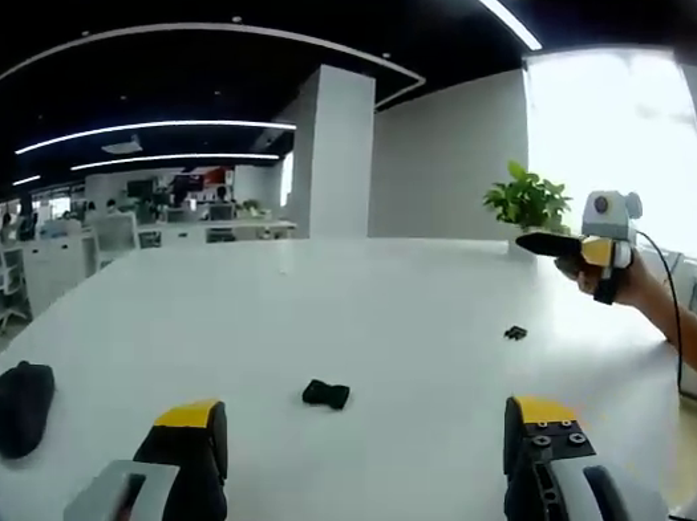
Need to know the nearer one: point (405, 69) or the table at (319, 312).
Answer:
The table at (319, 312).
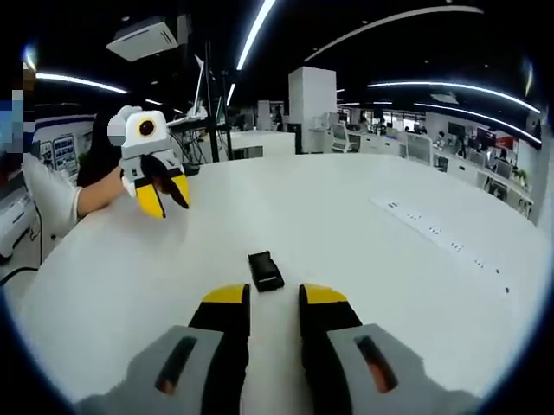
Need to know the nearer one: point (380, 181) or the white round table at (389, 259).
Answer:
The white round table at (389, 259).
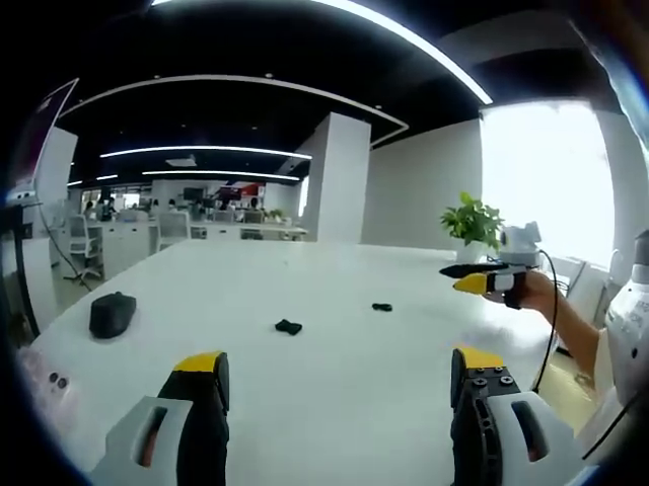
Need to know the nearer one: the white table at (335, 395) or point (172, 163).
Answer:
The white table at (335, 395).
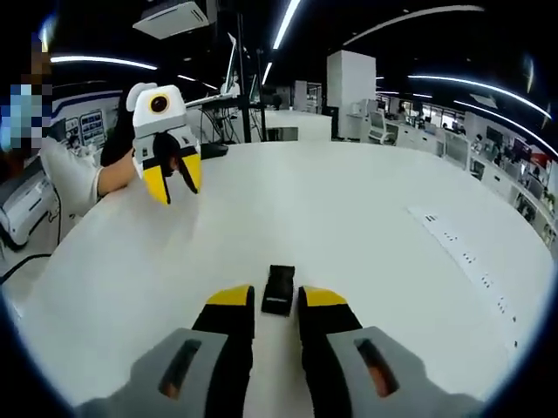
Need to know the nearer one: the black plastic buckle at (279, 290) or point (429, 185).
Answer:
The black plastic buckle at (279, 290).
